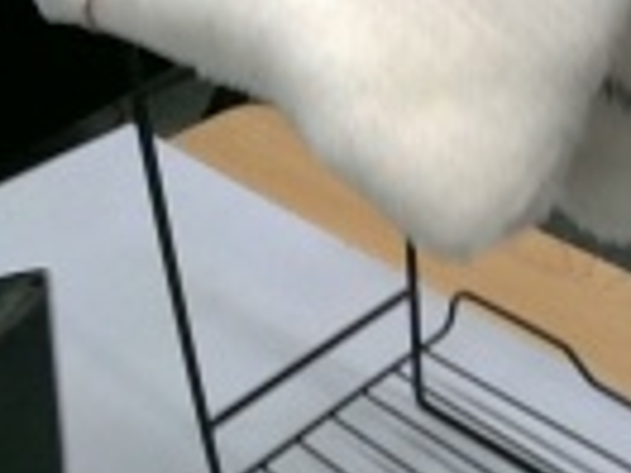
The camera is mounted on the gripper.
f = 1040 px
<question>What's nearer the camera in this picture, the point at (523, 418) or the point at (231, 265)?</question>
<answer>point at (523, 418)</answer>
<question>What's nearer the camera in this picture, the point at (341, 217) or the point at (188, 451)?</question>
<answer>point at (188, 451)</answer>
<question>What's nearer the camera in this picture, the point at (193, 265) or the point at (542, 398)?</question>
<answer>point at (542, 398)</answer>
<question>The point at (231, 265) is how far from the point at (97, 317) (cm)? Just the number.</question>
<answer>7.3</answer>
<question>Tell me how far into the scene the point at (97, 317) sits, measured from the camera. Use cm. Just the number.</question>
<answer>52.1</answer>
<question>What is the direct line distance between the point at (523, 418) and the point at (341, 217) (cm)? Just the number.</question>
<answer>19.9</answer>
